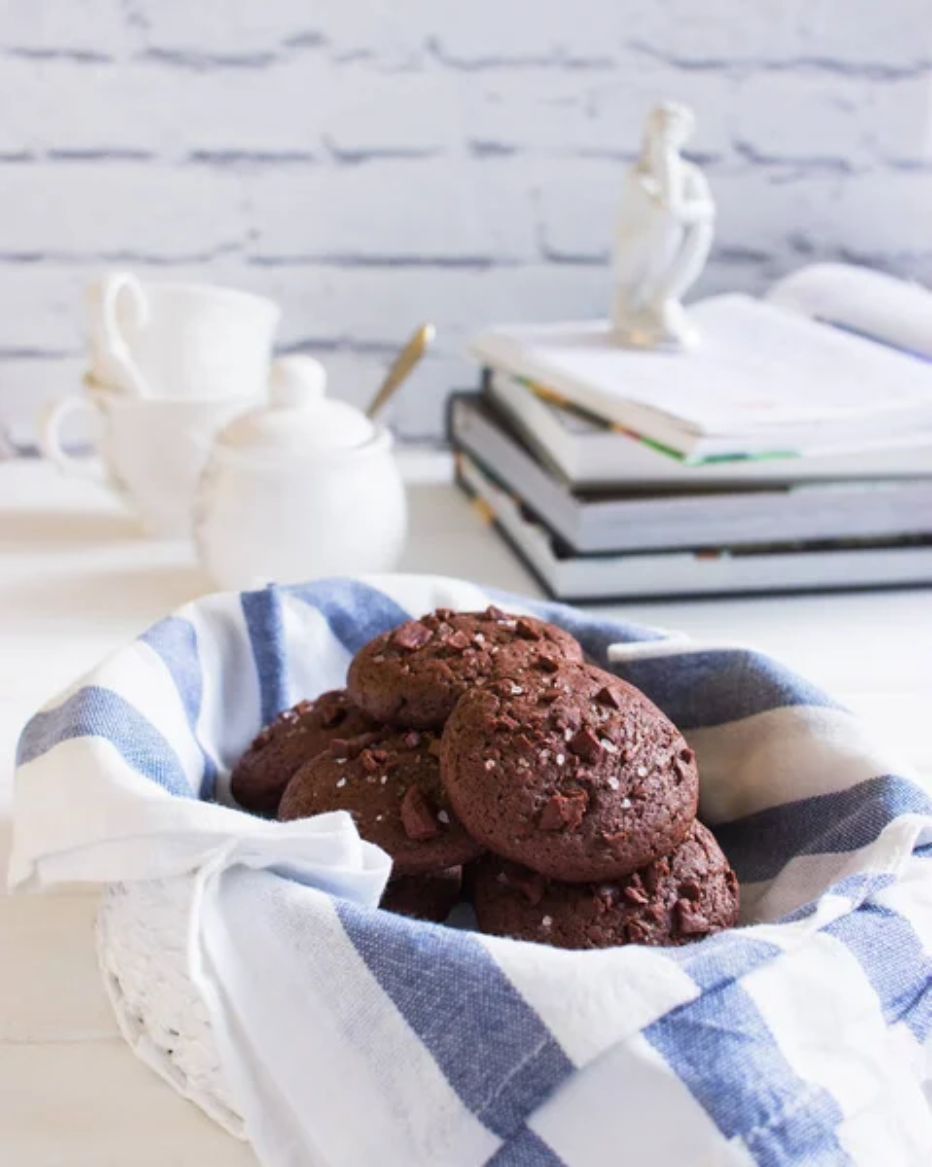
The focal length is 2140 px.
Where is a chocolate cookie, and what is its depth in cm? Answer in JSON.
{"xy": [615, 905], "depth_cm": 70.4}
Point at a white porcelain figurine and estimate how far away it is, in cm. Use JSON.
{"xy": [660, 236], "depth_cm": 107.1}
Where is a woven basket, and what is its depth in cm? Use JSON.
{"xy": [162, 990], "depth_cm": 68.2}
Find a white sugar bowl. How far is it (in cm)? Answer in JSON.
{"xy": [300, 489], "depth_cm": 94.7}
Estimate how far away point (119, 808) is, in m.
0.686
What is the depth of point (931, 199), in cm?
125.2
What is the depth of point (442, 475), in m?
1.191
